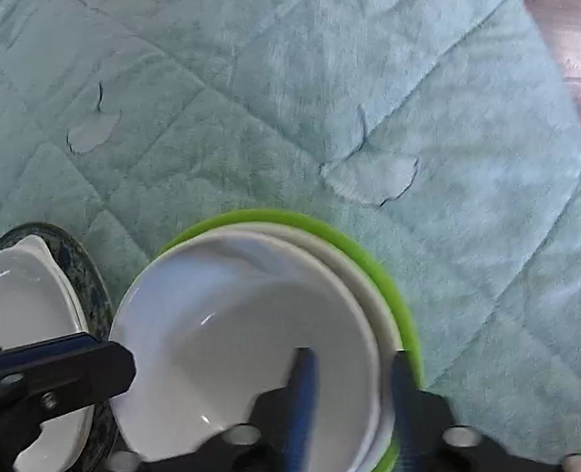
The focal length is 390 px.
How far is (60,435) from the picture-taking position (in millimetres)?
172

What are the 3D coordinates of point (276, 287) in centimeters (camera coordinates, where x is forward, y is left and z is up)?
(13.5, 0.5, -1.8)

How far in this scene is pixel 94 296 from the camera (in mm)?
197

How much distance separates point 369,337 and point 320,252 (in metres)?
0.03

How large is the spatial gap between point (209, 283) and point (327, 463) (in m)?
0.07

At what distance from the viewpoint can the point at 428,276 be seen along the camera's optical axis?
17.6cm

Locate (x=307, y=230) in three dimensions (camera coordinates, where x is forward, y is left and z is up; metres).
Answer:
(0.135, -0.006, 0.002)

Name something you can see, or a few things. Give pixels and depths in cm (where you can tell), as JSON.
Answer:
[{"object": "blue patterned plate", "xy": [92, 287], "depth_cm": 19.8}, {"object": "green bowl", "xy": [284, 218]}, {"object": "large white bowl", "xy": [234, 345], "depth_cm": 13.7}, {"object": "white dish", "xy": [16, 313]}, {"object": "quilted teal cloth", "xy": [284, 38], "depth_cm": 22.7}]

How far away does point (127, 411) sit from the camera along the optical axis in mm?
127

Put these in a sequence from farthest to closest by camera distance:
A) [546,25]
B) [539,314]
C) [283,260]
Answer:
[546,25], [539,314], [283,260]

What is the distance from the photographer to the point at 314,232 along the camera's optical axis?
0.443 ft

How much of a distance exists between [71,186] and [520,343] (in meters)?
0.29

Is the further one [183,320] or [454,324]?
[454,324]

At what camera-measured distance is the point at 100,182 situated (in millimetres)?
233

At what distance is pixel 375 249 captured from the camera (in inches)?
7.27

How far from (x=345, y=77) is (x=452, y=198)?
0.09 meters

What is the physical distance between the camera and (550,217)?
16.8 centimetres

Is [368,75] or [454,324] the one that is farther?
[368,75]
